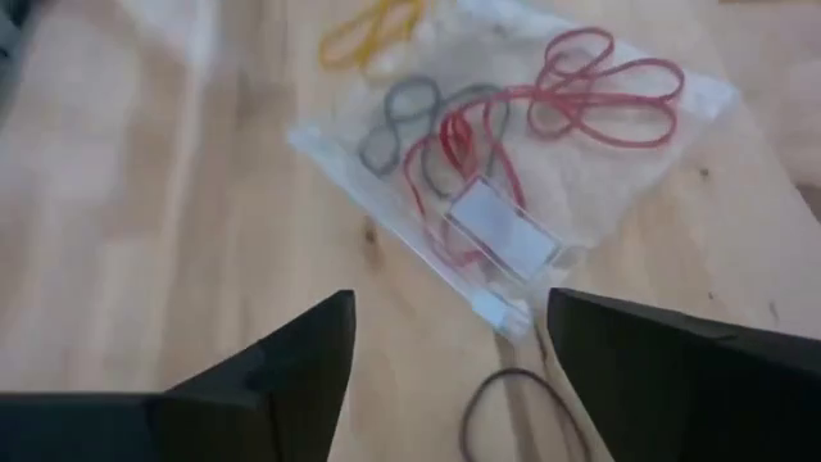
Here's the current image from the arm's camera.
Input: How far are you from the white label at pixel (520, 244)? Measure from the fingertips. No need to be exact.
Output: Roughly 3 in.
